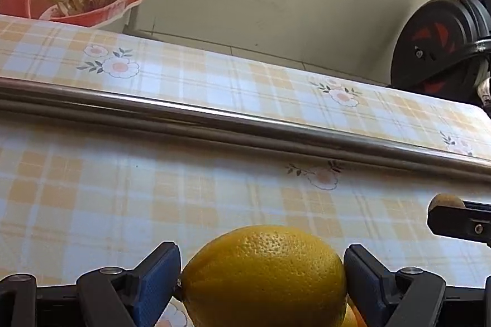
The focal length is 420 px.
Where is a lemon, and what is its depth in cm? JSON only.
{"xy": [262, 292], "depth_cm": 11.8}
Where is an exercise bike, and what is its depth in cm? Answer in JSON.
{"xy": [452, 51], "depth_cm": 119.6}
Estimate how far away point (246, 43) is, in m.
1.52
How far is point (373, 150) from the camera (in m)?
0.40
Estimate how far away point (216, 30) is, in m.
1.46
